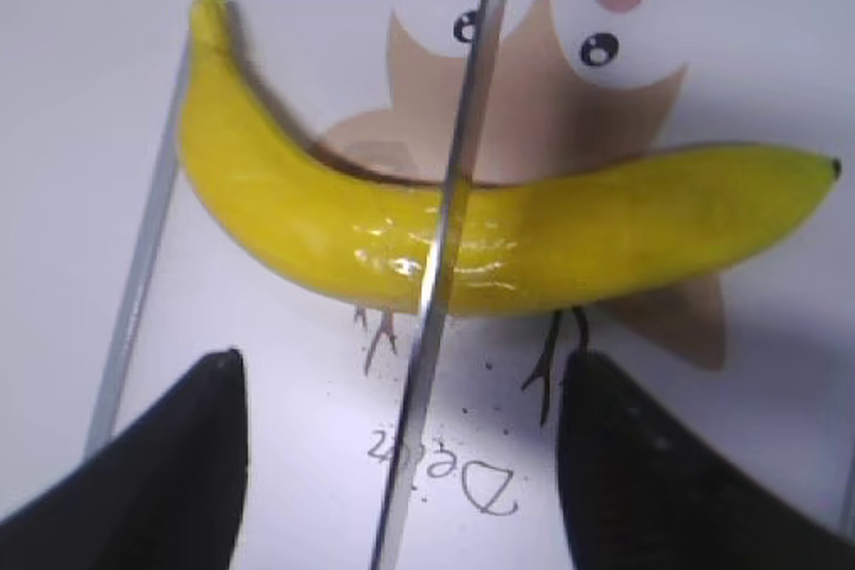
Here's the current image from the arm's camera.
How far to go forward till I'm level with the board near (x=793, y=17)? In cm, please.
Roughly 15.0 centimetres.
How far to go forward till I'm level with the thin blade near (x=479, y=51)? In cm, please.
Roughly 16.5 centimetres.
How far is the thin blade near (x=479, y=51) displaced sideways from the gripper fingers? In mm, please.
Right: 28 millimetres.
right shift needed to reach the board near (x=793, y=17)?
Yes.
